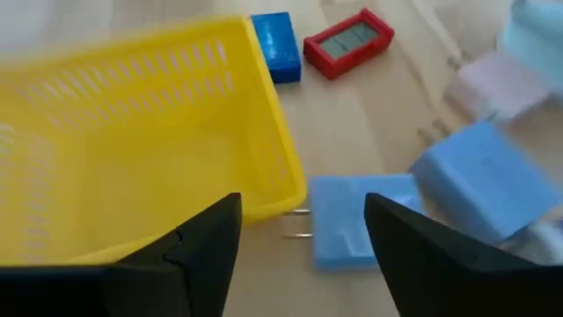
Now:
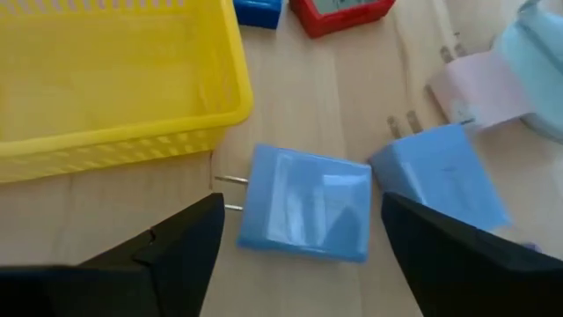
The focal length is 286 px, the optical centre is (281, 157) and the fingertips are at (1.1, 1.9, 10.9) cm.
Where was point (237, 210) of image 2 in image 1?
[307, 237]
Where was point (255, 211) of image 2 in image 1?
[325, 235]
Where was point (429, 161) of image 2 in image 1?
[465, 158]
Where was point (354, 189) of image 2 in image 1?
[404, 197]
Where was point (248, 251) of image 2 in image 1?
[324, 271]
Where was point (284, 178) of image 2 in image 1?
[340, 202]
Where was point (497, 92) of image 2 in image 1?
[512, 83]
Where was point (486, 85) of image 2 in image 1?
[499, 80]
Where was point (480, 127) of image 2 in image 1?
[508, 116]
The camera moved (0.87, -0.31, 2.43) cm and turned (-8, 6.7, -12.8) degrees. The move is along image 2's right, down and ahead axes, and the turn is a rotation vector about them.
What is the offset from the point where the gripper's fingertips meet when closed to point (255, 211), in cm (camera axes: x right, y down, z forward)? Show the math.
Match in image 1: (325, 235)
Lens distortion: small
With the camera's turn undone = (325, 235) rotated by (8, -6.7, 12.8) degrees = (277, 197)
Shift in x = 277 - 255 = 22 px
Pixels from centre = 277 - 281 = -4 px
Depth = (focal length · move right - pixels from centre · move ahead) / shift = (286 · 0.87 - (-4) · 2.43) / 22 = (248.82 - (-9.72)) / 22 = 258.54 / 22 = 11.8 cm
Right of the camera = (x - centre x) · depth / focal length = (255 - 281) · 11.8 / 286 = -1.1 cm
Down from the camera = (y - centre y) · depth / focal length = (211 - 157) · 11.8 / 286 = 2.2 cm
From the fingertips = (right, down, depth) - fingertips = (-1.1, 2.2, 11.8) - (1.1, 1.9, 10.9) = (-2.2, 0.3, 0.9) cm
If I closed now, would that point be between the fingertips? maybe
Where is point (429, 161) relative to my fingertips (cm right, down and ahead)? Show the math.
Match in image 1: (465, 158)
Lens distortion: small
With the camera's turn undone = (465, 158) rotated by (8, -6.7, 12.8) degrees = (421, 154)
Shift in x = 421 - 429 = -8 px, too small to triangulate
Depth by eye ≈ 13.9 cm
Right of the camera = (x - centre x) · depth / focal length = (429 - 281) · 13.9 / 286 = 7.2 cm
Down from the camera = (y - centre y) · depth / focal length = (161 - 157) · 13.9 / 286 = 0.2 cm
From the fingertips = (right, down, depth) - fingertips = (7.2, 0.2, 13.9) - (1.1, 1.9, 10.9) = (6.1, -1.7, 3.0) cm
If I closed now, would that point be between the fingertips? no
